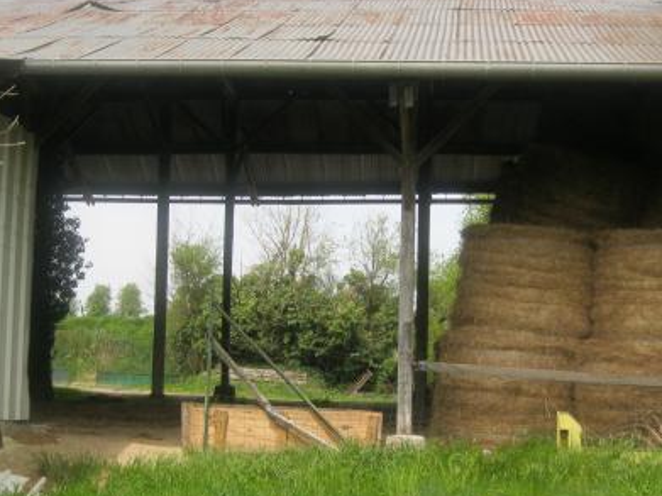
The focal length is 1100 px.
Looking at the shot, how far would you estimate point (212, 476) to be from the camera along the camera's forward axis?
290 inches

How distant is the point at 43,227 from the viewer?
1594 centimetres

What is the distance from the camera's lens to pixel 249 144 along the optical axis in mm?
14479

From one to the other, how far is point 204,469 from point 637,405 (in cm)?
407

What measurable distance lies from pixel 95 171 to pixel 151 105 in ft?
8.93

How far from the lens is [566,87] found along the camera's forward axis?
38.6 feet

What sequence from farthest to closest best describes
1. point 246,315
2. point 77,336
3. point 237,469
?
1. point 77,336
2. point 246,315
3. point 237,469

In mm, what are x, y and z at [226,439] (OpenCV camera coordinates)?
(-905, 1648, 9391)

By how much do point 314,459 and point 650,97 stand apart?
253 inches

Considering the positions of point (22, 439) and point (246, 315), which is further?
point (246, 315)

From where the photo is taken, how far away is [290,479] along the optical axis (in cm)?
712

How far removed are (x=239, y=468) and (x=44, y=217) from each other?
8.92 metres

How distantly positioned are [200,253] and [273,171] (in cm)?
1612

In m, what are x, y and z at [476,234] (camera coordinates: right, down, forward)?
(1.32, -0.12, 10.01)

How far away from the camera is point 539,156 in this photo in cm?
1128

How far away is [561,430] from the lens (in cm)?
856

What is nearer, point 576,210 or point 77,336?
point 576,210

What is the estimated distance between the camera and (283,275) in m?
26.8

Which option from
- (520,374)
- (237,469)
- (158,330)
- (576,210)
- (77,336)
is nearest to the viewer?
(237,469)

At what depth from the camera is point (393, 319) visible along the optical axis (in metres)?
24.9

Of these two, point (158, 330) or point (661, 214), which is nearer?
point (661, 214)

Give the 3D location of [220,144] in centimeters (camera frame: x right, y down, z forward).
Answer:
(-147, -137, 1467)

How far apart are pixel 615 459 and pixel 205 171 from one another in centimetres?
1019
